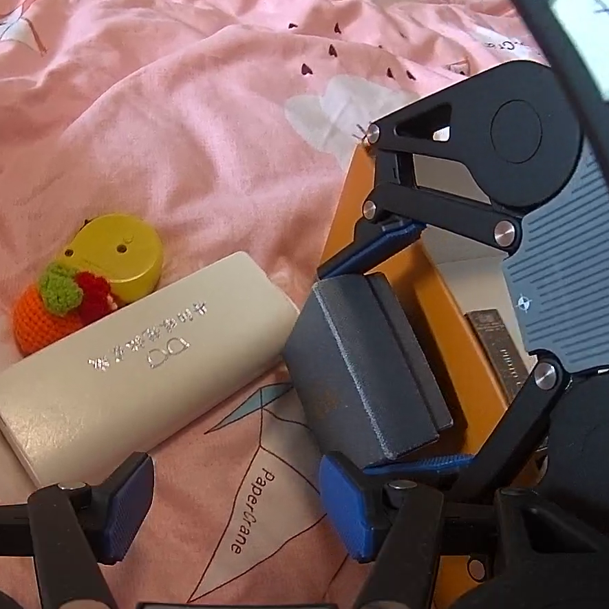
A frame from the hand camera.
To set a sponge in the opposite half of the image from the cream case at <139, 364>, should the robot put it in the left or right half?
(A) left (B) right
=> B
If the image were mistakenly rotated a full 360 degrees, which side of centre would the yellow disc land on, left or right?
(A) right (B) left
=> B
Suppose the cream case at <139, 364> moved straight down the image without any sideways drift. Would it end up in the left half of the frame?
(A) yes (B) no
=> A
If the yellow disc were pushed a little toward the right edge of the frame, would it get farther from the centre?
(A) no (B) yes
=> A
